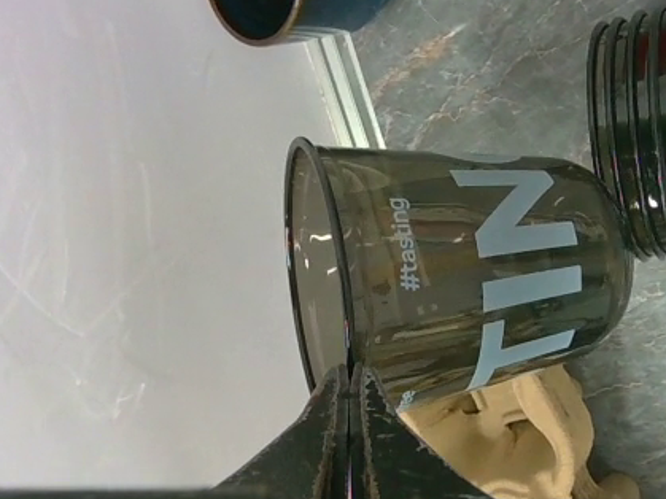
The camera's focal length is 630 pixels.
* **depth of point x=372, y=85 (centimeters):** 35.6
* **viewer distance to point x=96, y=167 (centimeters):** 32.6
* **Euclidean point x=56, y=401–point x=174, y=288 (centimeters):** 8.4
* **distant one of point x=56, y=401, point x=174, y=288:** point x=174, y=288
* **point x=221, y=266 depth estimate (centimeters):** 37.1
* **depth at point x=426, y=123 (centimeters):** 34.0
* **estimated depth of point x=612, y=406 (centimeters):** 32.1
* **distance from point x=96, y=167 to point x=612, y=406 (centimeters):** 29.8
